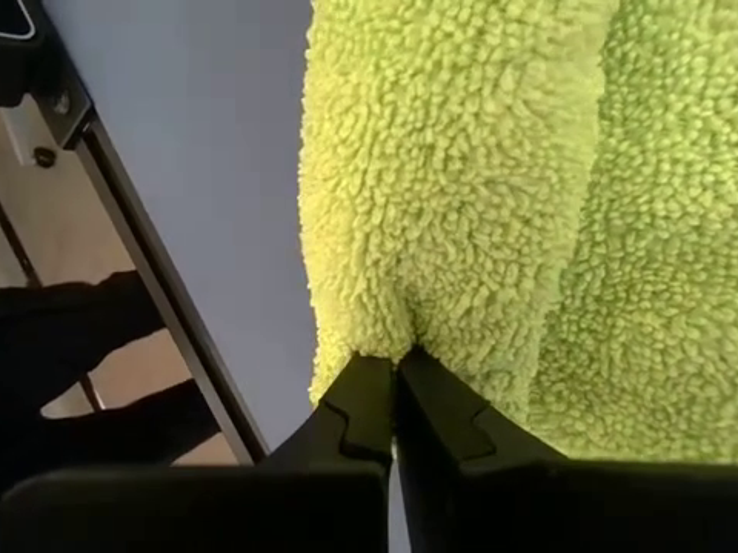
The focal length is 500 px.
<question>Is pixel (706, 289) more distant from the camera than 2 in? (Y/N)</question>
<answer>Y</answer>
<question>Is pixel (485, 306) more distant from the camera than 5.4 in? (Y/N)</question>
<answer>N</answer>
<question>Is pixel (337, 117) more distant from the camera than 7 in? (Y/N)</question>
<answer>N</answer>
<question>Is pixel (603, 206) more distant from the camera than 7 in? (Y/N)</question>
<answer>N</answer>
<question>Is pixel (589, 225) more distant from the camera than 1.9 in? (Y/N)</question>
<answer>Y</answer>
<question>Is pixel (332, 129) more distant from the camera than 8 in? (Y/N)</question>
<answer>N</answer>
